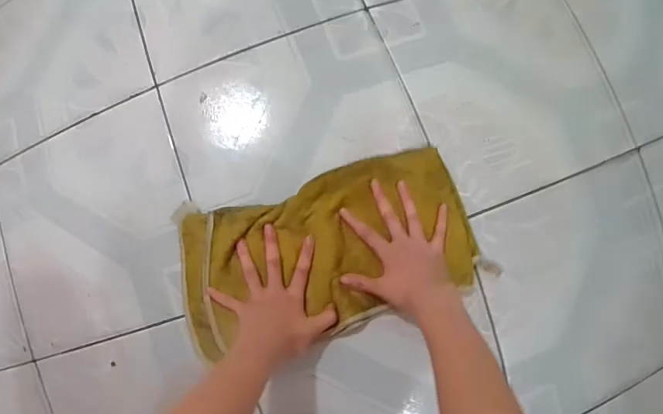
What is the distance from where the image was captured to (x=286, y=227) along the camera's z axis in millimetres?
554

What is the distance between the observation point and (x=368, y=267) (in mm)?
543

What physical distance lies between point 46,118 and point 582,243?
2.494 ft

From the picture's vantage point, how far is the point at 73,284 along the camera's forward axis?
567mm

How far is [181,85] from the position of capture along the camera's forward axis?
1.956 ft

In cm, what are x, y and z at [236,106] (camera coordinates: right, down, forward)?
(-11.8, -12.7, 58.9)

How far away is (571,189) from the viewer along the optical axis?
57.8 centimetres

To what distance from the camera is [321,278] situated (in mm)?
548

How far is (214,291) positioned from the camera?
21.66 inches

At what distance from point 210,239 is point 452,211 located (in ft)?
0.945

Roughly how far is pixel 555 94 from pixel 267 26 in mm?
400

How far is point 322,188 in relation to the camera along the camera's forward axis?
556 millimetres

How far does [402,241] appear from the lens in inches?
21.60

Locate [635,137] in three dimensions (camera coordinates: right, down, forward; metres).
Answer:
(0.439, -0.101, 0.580)

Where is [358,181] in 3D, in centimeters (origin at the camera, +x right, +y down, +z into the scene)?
(3.2, -3.0, 56.3)
